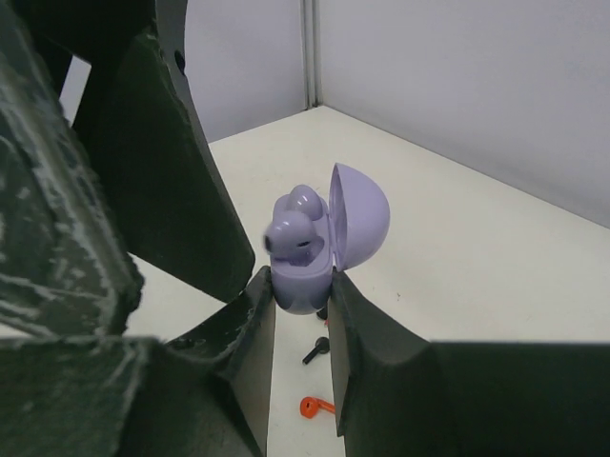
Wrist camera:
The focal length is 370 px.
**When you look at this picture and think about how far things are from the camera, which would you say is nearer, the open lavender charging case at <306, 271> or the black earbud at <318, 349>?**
The nearer one is the open lavender charging case.

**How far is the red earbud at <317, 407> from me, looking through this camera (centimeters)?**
30.6 cm or so.

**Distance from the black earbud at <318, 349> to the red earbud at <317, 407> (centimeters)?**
Just about 5.3 cm.

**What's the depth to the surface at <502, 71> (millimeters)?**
522 mm, roughly.

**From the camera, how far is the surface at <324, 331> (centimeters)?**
That's 36.8 cm.

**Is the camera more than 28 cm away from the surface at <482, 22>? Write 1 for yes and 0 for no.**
1

